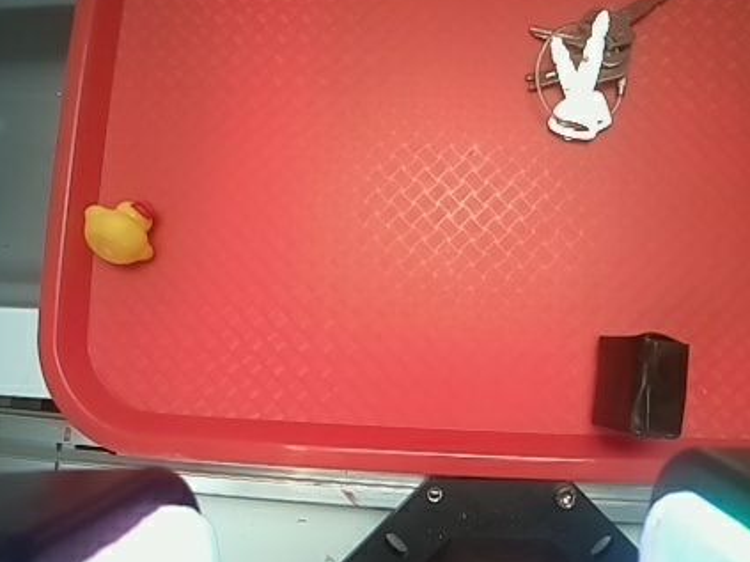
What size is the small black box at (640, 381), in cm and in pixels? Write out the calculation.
True size ≈ 4.1 cm
Edge pixels: (636, 435), (645, 333)
Size in pixels = √((645 - 636)² + (435 - 333)²) = 102 px
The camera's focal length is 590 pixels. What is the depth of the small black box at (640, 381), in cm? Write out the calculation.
Distance from the camera = focal length · true size / size in pixels = 590 · 4.1 / 102 = 23.7 cm
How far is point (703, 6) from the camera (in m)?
0.296
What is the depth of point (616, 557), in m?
0.259
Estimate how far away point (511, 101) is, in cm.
29.5
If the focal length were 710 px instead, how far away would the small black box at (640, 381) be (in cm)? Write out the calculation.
Distance from the camera = focal length · true size / size in pixels = 710 · 4.1 / 102 = 28.5 cm
